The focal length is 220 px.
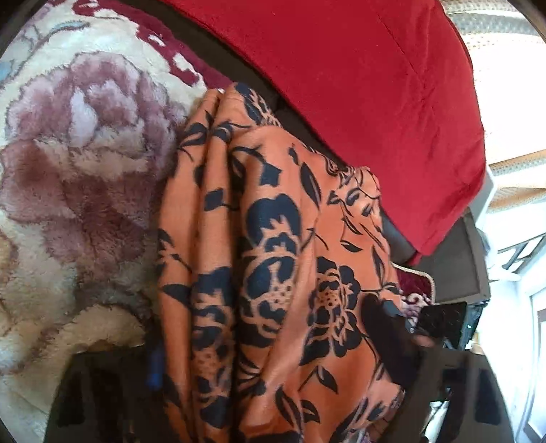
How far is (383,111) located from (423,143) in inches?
6.13

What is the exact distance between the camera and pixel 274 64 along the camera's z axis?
23.7cm

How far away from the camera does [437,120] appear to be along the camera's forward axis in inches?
13.97

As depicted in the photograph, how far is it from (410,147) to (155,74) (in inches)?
17.90

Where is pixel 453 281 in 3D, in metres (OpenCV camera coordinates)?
(0.823, 0.258, 0.723)

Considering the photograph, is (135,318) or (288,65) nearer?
(135,318)

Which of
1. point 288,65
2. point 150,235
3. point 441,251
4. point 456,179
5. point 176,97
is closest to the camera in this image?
point 150,235

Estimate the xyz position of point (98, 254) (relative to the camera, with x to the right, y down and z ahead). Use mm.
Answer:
(-85, 15, 81)

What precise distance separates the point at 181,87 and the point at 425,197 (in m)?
0.580

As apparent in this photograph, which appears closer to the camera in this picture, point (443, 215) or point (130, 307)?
point (130, 307)

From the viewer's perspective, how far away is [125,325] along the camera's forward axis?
83 mm

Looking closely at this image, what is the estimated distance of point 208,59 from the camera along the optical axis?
209 millimetres

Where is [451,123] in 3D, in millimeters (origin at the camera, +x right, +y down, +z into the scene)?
(435, -251, 366)

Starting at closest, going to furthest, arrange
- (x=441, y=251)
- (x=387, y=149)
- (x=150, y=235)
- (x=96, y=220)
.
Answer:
(x=96, y=220)
(x=150, y=235)
(x=387, y=149)
(x=441, y=251)

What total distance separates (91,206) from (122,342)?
0.070m

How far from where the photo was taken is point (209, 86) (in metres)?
0.180

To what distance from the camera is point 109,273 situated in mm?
84

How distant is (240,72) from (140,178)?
213 mm

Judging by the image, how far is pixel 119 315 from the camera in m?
0.082

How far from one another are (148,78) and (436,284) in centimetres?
109.9

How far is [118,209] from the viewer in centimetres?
9.5

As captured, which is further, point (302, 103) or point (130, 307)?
point (302, 103)

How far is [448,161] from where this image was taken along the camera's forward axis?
0.432 m
